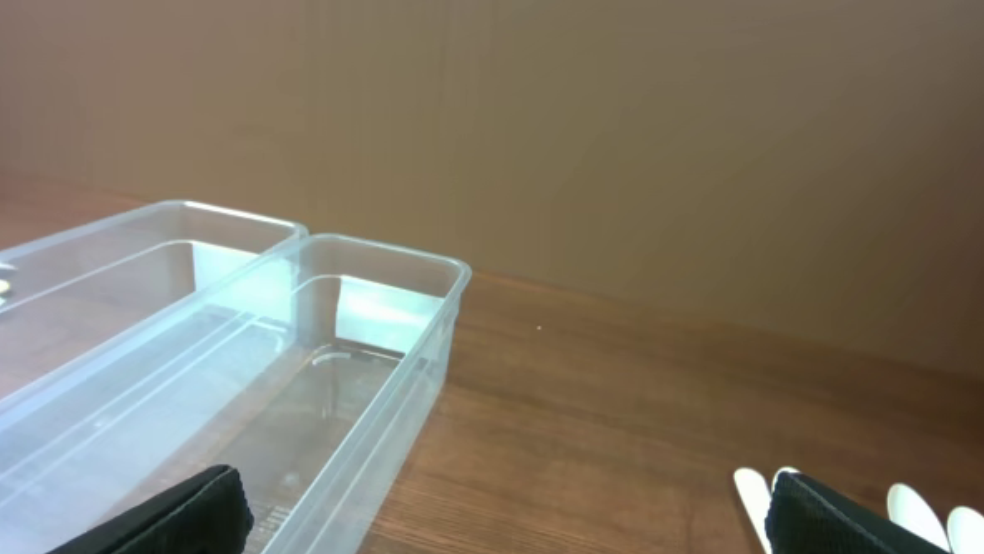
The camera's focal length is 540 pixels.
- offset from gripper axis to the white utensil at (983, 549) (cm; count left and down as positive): [-29.6, 21.0]
